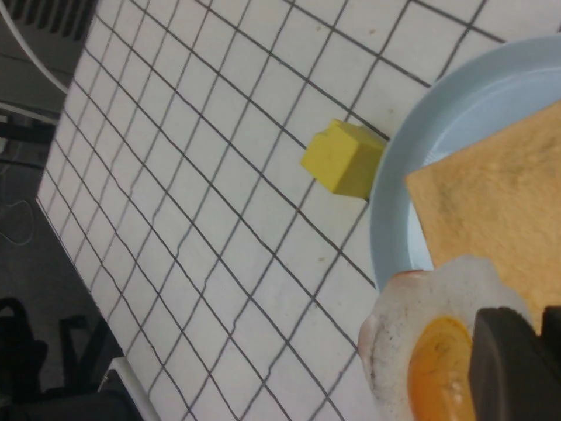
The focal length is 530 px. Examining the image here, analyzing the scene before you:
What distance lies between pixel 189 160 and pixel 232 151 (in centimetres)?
5.9

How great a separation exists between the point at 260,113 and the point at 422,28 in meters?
0.147

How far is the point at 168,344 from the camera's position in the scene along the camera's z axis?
48.5 centimetres

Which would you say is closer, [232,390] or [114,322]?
[232,390]

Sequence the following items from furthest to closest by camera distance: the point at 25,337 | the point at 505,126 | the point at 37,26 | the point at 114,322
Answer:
the point at 25,337, the point at 37,26, the point at 114,322, the point at 505,126

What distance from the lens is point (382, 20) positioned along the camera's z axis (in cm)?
35.4

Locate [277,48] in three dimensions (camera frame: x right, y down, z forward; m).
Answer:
(-0.002, -0.127, 0.422)

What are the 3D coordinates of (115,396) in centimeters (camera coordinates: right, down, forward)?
(-15.6, 17.6, 51.4)

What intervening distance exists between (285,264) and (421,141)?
13.9 centimetres

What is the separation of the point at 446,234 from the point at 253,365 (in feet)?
0.649

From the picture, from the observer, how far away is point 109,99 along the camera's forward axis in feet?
1.974

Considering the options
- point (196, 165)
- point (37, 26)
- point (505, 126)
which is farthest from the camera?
point (37, 26)

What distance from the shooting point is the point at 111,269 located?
568 millimetres

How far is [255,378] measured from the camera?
0.404 metres

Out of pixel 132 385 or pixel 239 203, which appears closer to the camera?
pixel 239 203

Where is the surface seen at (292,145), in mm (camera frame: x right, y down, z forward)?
(9, -49, 401)

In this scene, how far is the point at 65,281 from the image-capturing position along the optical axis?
1.695 meters

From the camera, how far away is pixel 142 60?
56.0 cm

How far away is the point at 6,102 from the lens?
1011mm

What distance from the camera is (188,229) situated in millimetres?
481

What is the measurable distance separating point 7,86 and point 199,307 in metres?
0.745

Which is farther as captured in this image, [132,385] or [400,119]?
[132,385]

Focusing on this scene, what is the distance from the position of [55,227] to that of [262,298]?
369 mm
